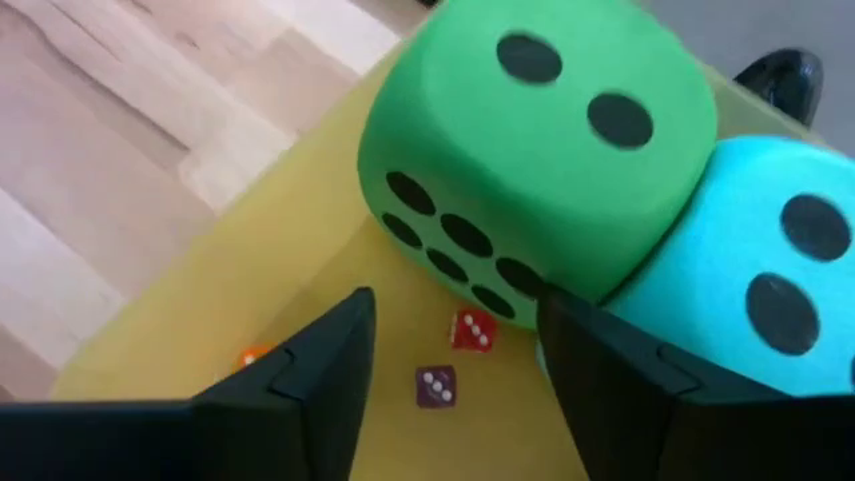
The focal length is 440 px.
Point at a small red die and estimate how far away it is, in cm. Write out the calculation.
Location: (470, 332)
Edge pixels: (454, 327), (496, 333)
Apparent size = sqrt((496 - 454)^2 + (333 - 327)^2) = 42 px
Real size: about 1.6 cm
Distance from the camera = focal length * real size / apparent size = 440 * 1.6 / 42 = 16.8 cm
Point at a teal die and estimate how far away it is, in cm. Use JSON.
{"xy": [748, 267], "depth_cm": 9.6}
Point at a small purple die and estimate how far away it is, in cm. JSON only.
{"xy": [437, 388], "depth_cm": 15.6}
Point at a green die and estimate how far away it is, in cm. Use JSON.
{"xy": [536, 134], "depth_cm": 10.1}
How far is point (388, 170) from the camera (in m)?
0.118
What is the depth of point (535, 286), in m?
0.116
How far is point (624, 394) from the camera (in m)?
0.070
